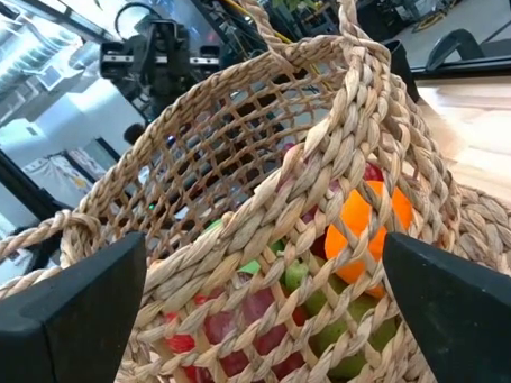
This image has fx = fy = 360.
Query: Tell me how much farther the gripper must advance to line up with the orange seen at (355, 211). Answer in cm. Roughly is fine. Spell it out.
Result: Seven centimetres.
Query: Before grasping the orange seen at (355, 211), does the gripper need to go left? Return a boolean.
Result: False
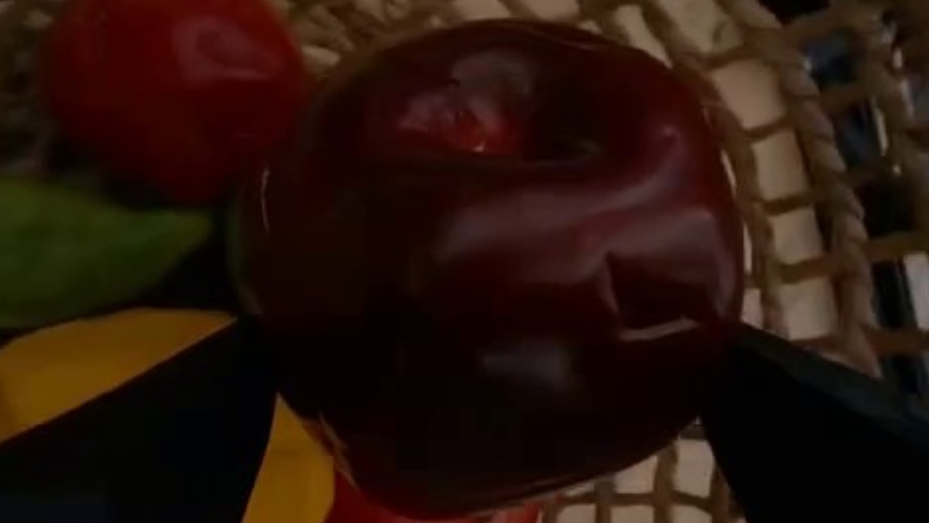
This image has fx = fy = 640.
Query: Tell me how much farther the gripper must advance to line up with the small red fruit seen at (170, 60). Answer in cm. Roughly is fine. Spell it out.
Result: Six centimetres.
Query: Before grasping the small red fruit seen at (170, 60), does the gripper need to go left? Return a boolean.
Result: True
